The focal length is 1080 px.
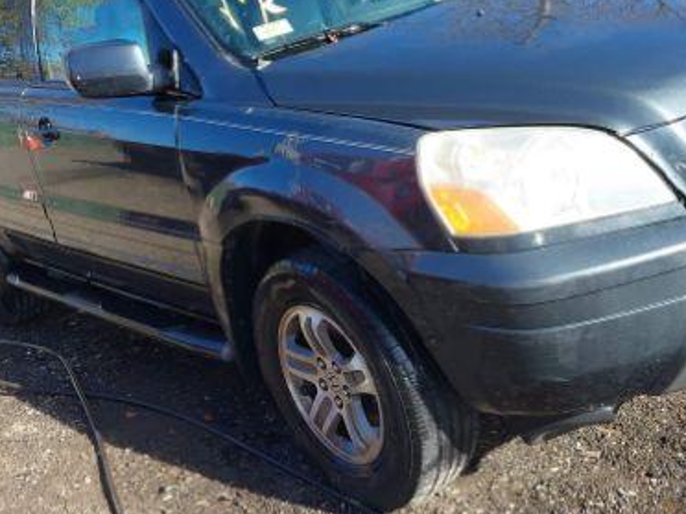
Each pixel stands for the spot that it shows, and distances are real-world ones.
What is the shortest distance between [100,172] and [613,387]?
6.96 ft

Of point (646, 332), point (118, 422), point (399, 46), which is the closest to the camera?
point (646, 332)

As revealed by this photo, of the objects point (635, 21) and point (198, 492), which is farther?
point (198, 492)

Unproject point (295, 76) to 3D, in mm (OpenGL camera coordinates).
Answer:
(-139, 533, -3180)

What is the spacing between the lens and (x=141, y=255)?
400 centimetres

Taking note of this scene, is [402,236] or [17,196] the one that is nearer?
[402,236]

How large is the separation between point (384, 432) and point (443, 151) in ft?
2.89

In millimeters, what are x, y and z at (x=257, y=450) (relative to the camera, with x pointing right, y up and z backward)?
(-300, -675, -3799)

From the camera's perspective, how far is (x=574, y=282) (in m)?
2.55

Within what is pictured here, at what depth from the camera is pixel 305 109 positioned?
3.07 meters

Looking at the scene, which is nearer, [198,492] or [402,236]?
[402,236]

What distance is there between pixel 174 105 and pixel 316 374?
99cm

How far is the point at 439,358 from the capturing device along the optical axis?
2.80 metres

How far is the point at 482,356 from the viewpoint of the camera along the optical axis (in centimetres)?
269

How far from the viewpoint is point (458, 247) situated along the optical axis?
262 cm

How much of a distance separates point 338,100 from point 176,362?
214 centimetres

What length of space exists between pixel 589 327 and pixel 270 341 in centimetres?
116

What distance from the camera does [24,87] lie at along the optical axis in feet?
14.8

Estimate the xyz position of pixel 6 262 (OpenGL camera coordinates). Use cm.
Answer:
(-170, -3, -544)

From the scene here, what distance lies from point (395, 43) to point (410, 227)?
75cm

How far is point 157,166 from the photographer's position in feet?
11.9

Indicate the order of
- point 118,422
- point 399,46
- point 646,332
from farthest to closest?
point 118,422, point 399,46, point 646,332

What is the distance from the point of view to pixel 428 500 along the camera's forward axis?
10.8 feet
